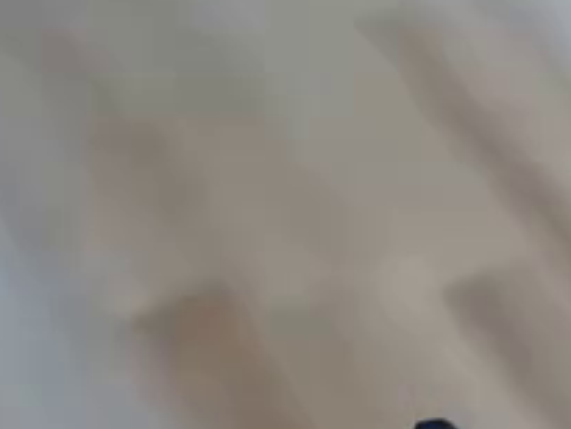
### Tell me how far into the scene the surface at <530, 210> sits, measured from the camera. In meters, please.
0.313

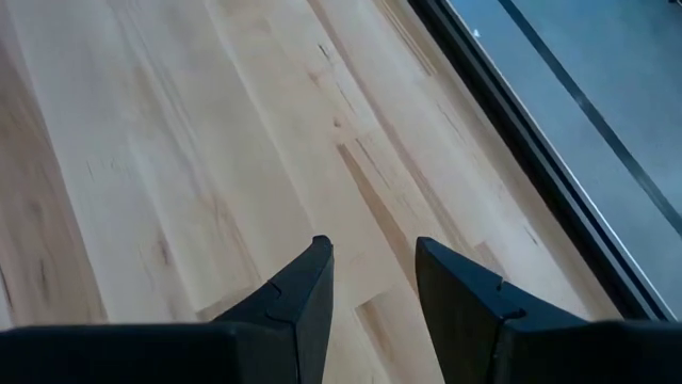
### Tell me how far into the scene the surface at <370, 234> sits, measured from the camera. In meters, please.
0.250

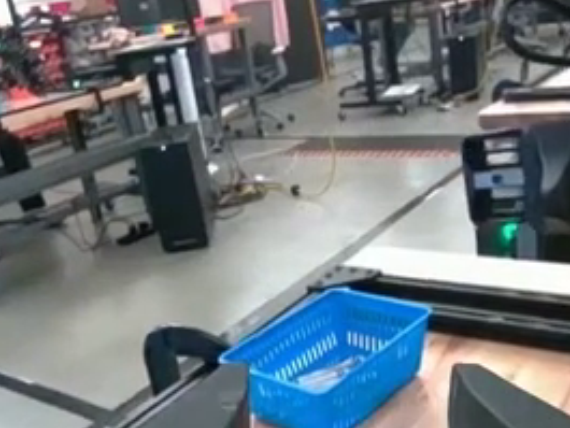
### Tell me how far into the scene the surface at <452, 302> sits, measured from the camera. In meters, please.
0.701

